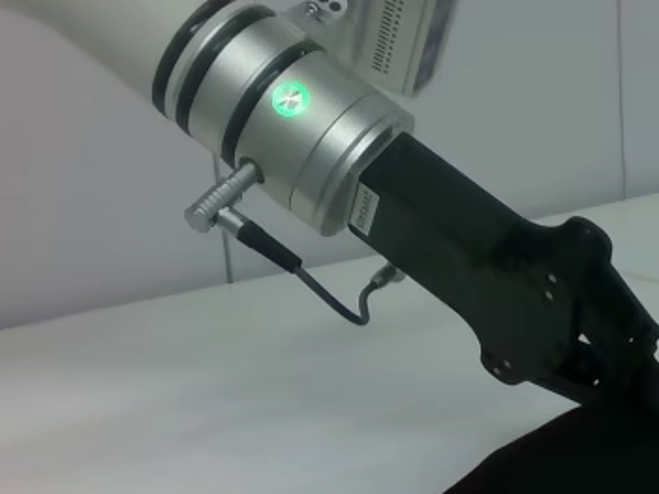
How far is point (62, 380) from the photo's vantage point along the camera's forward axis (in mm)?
646

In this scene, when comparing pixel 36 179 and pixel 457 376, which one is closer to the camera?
pixel 457 376

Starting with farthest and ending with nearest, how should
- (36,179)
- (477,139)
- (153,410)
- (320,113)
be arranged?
(477,139) → (36,179) → (153,410) → (320,113)

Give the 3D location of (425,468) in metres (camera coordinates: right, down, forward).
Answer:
(0.039, 0.092, 0.468)

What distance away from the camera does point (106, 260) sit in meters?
0.832

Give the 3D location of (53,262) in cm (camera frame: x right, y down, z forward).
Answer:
(-19.1, 1.1, 81.6)

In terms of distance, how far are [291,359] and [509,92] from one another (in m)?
0.415

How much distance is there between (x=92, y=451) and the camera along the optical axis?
0.530 meters

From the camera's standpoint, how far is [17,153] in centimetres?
79.3

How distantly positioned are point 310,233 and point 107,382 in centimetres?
30.3

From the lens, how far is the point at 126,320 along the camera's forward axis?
0.768 metres

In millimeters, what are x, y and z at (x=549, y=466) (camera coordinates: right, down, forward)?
(86, 86, 440)

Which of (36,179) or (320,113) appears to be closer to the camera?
(320,113)

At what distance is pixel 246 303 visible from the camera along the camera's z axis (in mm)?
782

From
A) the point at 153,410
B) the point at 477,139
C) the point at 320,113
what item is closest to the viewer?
the point at 320,113

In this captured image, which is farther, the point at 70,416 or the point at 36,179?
the point at 36,179

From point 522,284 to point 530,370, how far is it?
3.8 centimetres

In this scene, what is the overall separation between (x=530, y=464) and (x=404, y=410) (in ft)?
0.345

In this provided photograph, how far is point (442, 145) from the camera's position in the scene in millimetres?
943

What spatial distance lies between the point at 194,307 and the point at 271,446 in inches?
11.12

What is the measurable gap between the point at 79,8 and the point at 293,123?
97 mm

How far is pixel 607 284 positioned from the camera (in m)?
0.426

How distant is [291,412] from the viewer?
0.554 m
